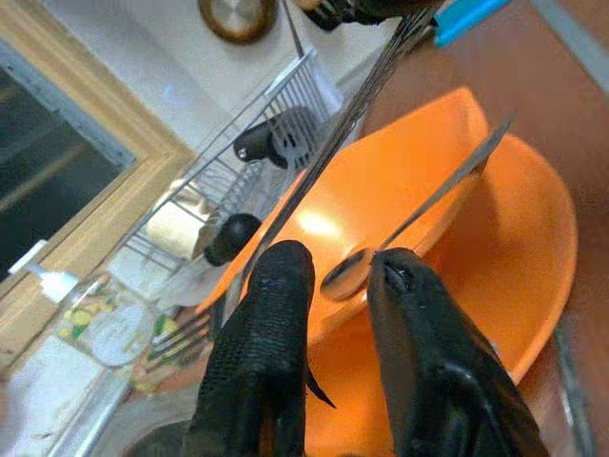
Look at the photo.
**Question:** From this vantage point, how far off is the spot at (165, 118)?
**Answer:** 730 millimeters

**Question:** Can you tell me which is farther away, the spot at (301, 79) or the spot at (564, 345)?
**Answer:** the spot at (301, 79)

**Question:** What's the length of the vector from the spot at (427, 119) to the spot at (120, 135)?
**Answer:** 637 millimeters

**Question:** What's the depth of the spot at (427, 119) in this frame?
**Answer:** 238 millimeters

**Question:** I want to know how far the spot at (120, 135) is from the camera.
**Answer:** 706 millimeters

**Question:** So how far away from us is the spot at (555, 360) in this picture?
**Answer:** 147 millimeters

